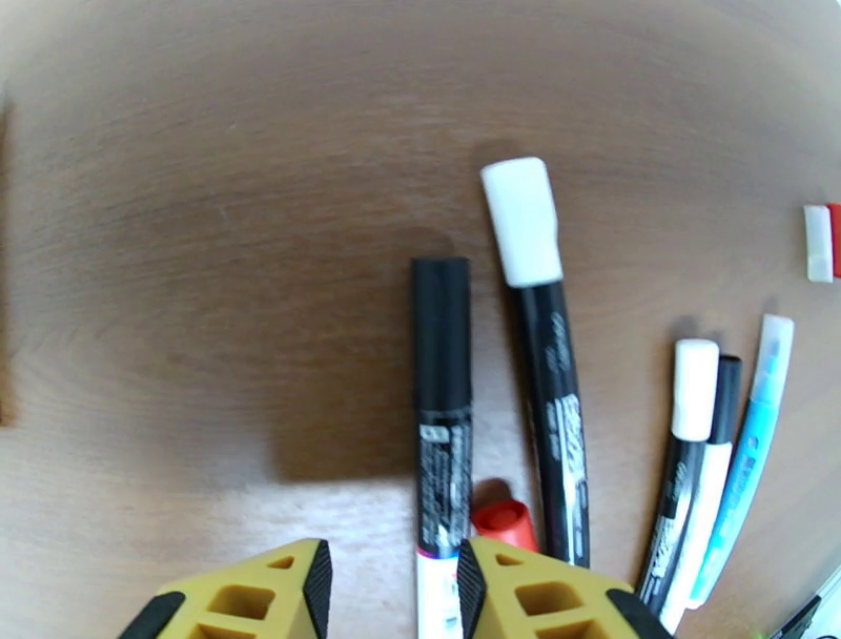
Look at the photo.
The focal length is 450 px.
If you had to point to where the light blue pen seen at (752, 442) is, would you point left or right of centre?
Right.
If the picture loses rows of pixels from its bottom, does the red-capped pen seen at (503, 519) outlast the white-capped black pen seen at (541, 347)?
No.
In a mirror-image copy of the picture, is the black-capped pen seen at (440, 357) farther right than the light blue pen seen at (752, 442)?
Yes.
